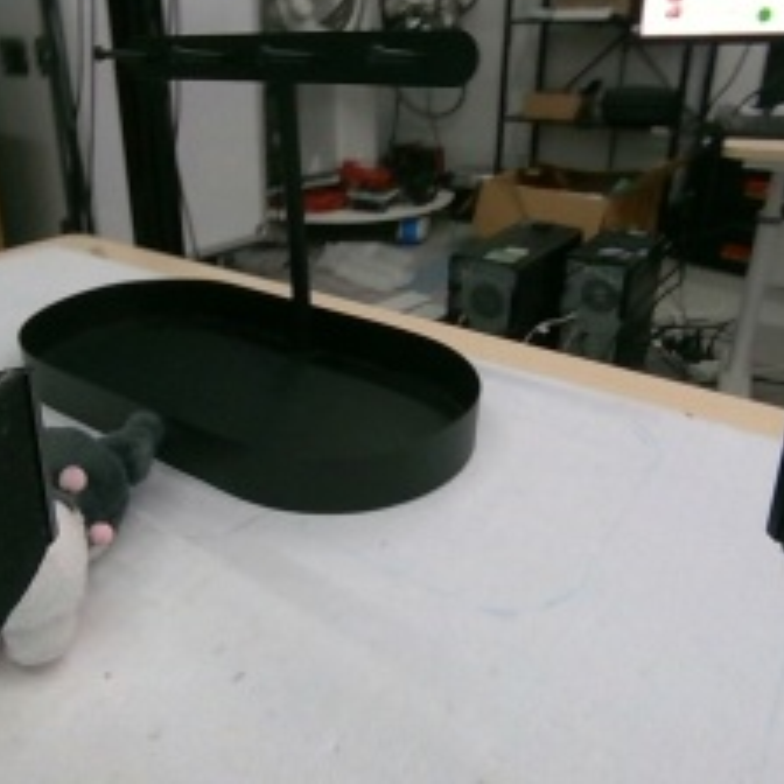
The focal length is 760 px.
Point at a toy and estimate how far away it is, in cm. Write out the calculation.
Pixel: (96, 463)
Edges: (13, 658), (103, 434)
Span in pixels = sqrt((103 - 13)^2 + (658 - 434)^2) = 241 px
Physical span ≈ 9.3 cm
Depth = focal length * physical span / span in pixels = 760 * 9.3 / 241 = 29.3 cm
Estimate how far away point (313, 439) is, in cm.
39.6
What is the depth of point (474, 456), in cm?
38.0
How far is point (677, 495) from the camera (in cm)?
34.6
